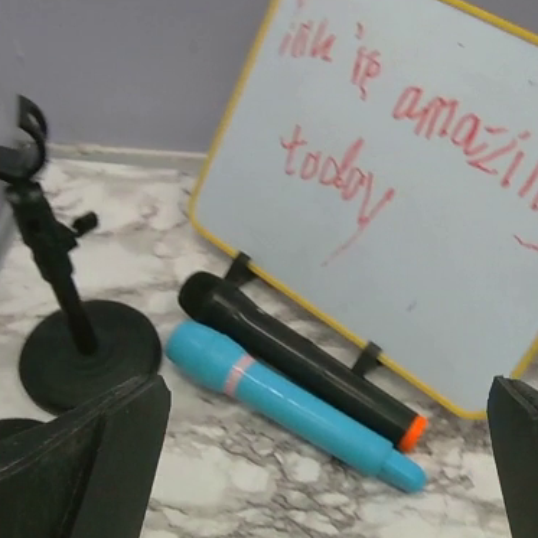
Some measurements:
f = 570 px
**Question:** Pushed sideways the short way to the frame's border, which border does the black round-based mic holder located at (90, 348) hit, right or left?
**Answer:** left

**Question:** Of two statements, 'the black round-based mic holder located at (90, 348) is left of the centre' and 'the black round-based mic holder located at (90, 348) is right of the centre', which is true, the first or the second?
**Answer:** the first

